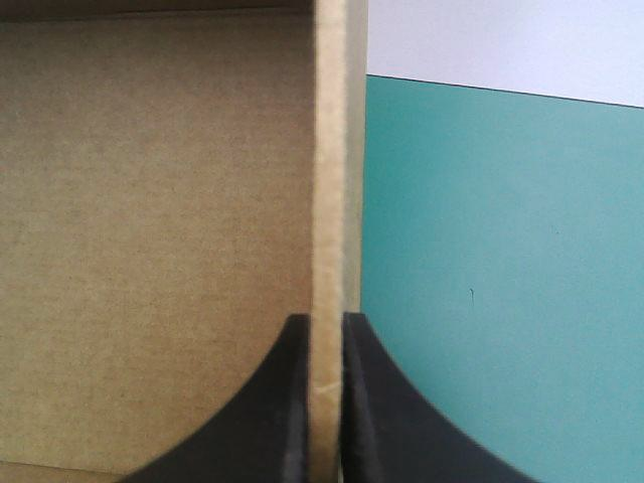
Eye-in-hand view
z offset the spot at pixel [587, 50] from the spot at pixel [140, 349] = 30 centimetres
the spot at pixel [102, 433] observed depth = 20 centimetres
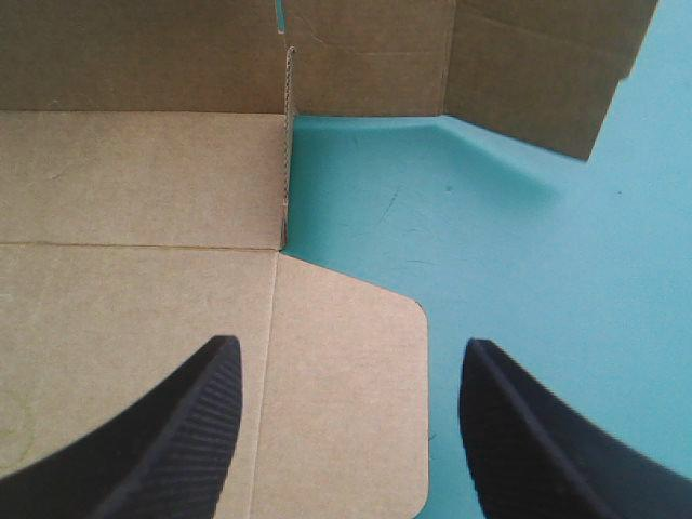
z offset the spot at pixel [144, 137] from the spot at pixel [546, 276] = 6 centimetres
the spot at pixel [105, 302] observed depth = 35 centimetres
